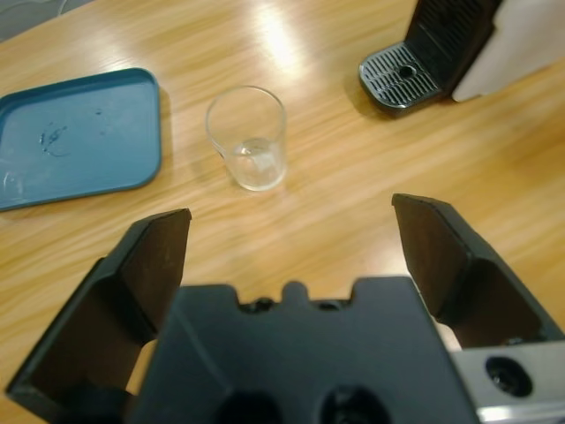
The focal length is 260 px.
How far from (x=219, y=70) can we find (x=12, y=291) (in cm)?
36.3

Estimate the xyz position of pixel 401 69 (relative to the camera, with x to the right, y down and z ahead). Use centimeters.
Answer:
(13.4, -19.0, 31.0)

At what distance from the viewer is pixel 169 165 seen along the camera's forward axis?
0.32 metres

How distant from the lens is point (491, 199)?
0.953 feet

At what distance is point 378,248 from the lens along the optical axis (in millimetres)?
282

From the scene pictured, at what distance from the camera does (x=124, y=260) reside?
77 mm

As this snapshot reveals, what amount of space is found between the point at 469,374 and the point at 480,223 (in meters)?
0.30

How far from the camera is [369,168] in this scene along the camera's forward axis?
30.6 centimetres

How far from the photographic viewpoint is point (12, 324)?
27.6 cm

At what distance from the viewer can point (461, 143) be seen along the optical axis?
31.0 cm

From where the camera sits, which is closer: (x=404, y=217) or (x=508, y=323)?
(x=508, y=323)

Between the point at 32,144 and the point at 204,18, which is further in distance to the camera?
the point at 204,18

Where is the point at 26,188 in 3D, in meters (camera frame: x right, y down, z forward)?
(-0.325, -0.050, 0.317)

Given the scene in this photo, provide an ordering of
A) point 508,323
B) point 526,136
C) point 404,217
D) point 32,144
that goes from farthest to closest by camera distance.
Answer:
point 32,144 > point 526,136 > point 404,217 > point 508,323

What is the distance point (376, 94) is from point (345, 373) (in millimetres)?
327

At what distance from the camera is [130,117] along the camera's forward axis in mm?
336

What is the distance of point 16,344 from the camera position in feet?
0.89

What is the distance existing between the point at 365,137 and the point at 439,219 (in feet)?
0.84

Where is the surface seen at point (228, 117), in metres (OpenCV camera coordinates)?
(-0.062, -0.113, 0.268)

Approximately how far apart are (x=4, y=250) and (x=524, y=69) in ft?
2.17

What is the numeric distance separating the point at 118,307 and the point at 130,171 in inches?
11.44

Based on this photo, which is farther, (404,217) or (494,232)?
(494,232)

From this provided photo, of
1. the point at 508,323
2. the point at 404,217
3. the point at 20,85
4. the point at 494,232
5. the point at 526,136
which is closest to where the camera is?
the point at 508,323
